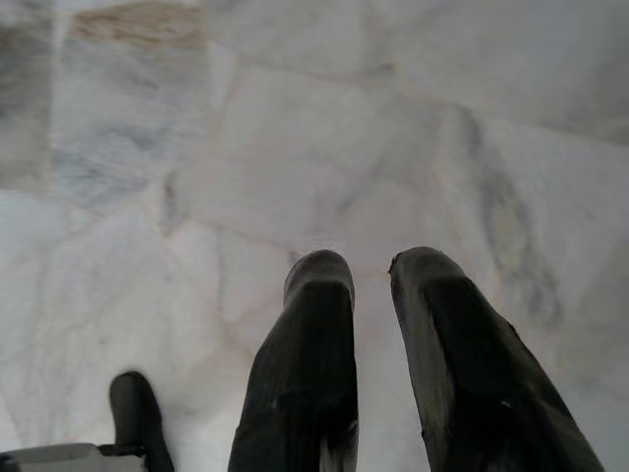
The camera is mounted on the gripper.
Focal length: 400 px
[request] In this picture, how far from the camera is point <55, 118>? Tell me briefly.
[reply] Roughly 71.6 cm from the viewpoint.
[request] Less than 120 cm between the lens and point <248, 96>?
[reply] Yes.
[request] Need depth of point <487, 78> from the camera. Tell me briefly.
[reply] Looks like 72.5 cm.
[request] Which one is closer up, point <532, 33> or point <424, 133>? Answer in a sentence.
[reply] It looks like point <424, 133> is nearer.
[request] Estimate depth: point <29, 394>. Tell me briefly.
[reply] Depth: 63.7 cm.
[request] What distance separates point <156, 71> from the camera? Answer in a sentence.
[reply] It's about 70.4 cm away.
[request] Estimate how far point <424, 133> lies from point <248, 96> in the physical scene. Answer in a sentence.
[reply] It's about 31.0 cm.
